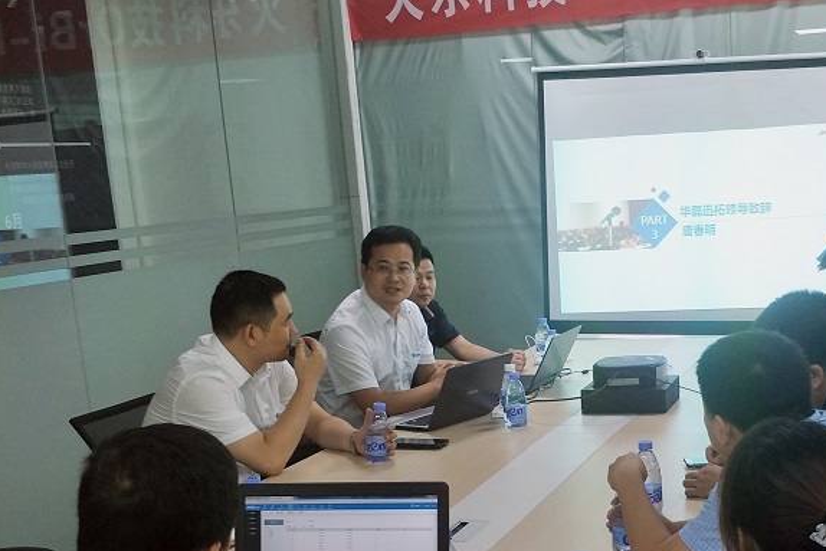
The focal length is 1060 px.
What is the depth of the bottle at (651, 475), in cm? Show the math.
Edges: (645, 439), (659, 511)
Physical size ≈ 15.1 cm
Size in pixels = √((659 − 645)² + (511 − 439)²) = 73 px
Distance = focal length × physical size / size in pixels = 1060 × 15.1 / 73 = 219.3 cm
